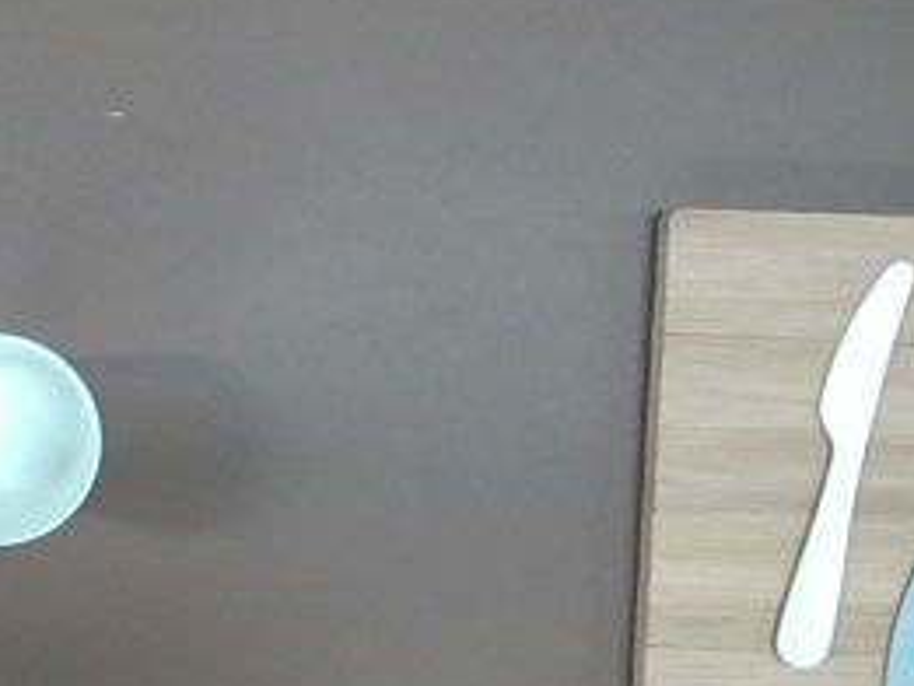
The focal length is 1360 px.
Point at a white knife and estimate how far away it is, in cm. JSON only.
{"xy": [859, 358], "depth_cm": 55.9}
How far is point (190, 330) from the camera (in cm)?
56.6
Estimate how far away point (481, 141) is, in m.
0.562
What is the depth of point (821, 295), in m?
0.558
